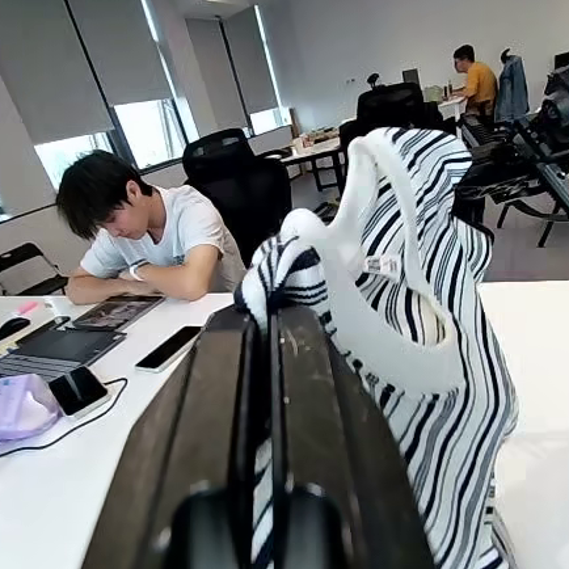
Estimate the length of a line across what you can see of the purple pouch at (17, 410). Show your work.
True span: about 10.5 cm
Edges: (14, 377), (21, 438)
Span in the image = sqrt((21 - 14)^2 + (438 - 377)^2) = 61 px
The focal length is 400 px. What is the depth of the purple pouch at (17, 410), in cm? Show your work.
Depth = focal length * true span / span in the image = 400 * 10.5 / 61 = 68.9 cm
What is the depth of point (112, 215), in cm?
102.0
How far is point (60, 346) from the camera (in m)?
1.02
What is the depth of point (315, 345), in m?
0.07
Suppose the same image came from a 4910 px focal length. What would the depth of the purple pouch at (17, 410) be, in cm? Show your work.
Depth = focal length * true span / span in the image = 4910 * 10.5 / 61 = 845.2 cm
